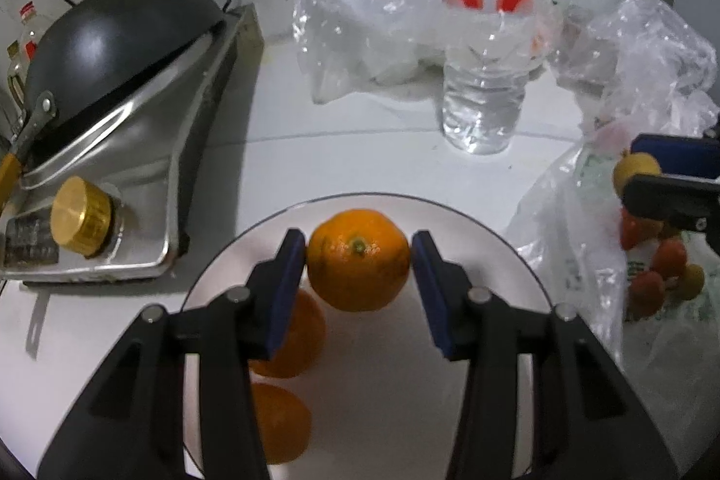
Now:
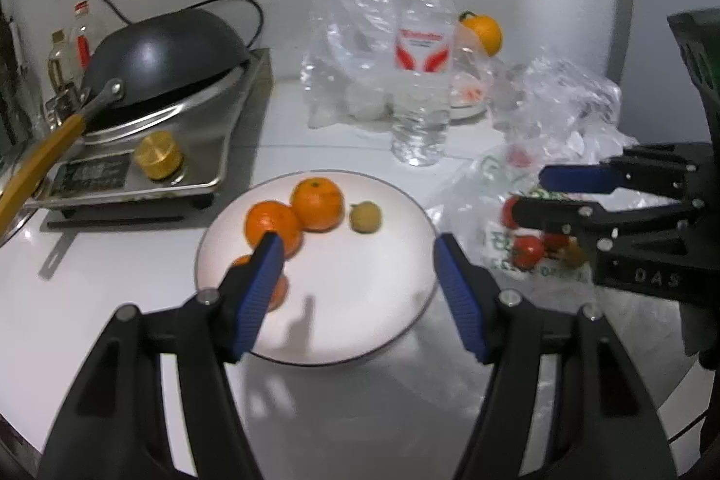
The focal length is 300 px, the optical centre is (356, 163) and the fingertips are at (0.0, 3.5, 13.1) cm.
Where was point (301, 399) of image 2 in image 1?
out of view
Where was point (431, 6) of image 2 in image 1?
out of view
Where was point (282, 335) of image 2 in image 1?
out of view
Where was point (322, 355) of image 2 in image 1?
out of view
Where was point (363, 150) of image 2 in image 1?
[399, 133]
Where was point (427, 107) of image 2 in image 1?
[504, 68]
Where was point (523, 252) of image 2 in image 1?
[642, 293]
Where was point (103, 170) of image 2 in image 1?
[38, 233]
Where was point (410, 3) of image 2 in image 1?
out of view
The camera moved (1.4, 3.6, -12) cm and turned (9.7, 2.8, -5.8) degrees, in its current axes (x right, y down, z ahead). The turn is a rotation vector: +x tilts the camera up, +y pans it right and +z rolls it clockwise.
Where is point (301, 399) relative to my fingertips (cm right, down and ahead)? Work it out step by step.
Match in image 1: out of view, so can't triangulate
Estimated depth ≈ 13.6 cm
Right of the camera ≈ -3.3 cm
Down from the camera ≈ 14.1 cm
Offset = (right, down, depth) - fingertips = (-3.3, 14.1, 13.6) - (0.0, 3.5, 13.1) = (-3.3, 10.6, 0.5) cm
Between the fingers? no
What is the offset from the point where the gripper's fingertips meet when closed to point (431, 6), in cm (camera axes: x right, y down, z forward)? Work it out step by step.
Match in image 1: out of view, so can't triangulate
Estimated depth ≈ 24.9 cm
Right of the camera ≈ 7.1 cm
Down from the camera ≈ -14.9 cm
Offset = (right, down, depth) - fingertips = (7.1, -14.9, 24.9) - (0.0, 3.5, 13.1) = (7.1, -18.4, 11.8) cm
Between the fingers? no
